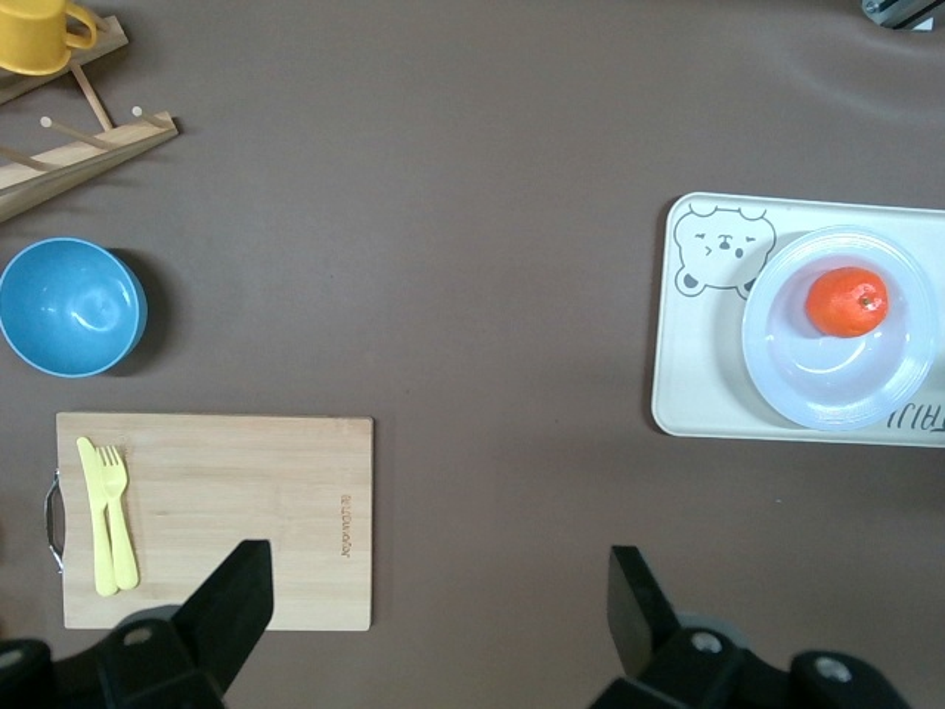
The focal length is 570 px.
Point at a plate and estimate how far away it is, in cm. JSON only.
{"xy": [824, 383], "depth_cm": 64.2}
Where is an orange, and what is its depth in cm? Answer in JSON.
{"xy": [848, 302], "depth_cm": 57.7}
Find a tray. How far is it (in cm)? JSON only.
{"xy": [706, 395], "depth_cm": 63.6}
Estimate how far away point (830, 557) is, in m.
0.661
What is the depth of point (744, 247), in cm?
62.7
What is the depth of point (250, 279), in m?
0.606
